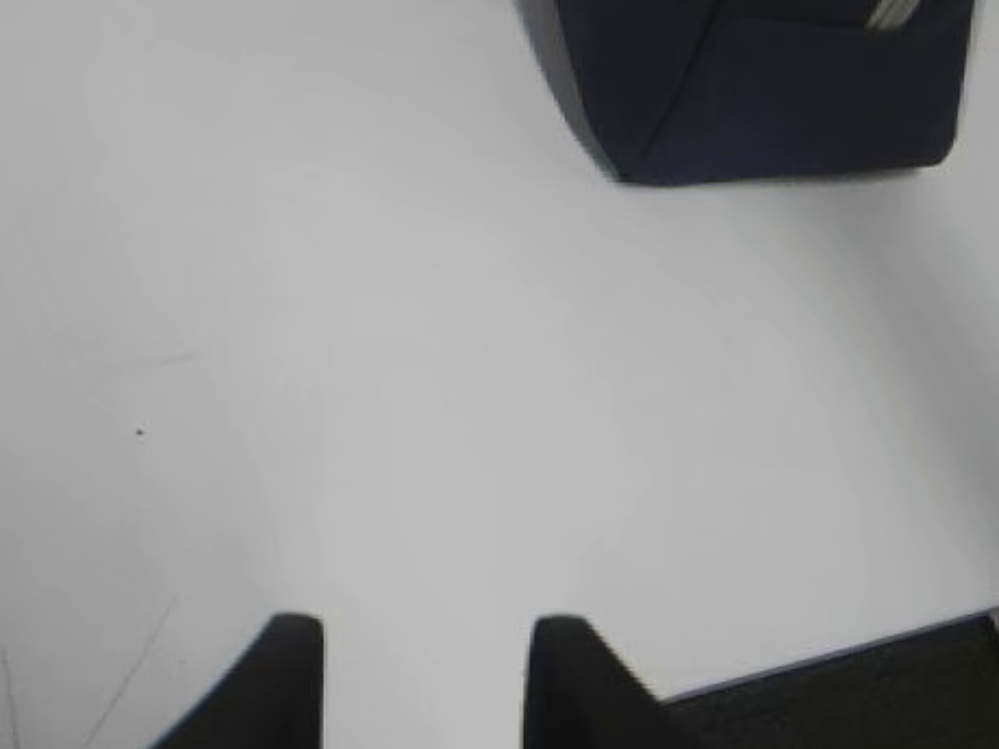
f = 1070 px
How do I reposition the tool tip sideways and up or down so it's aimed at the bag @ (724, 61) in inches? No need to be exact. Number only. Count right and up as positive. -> +4, +2
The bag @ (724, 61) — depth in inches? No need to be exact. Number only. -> 15
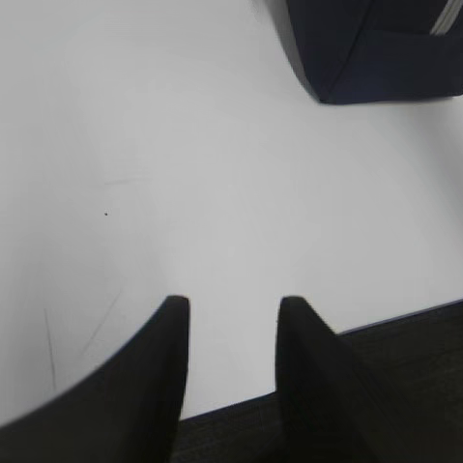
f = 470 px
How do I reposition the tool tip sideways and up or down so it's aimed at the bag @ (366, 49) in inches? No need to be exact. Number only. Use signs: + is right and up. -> +4, +2
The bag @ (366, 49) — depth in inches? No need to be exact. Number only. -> 15
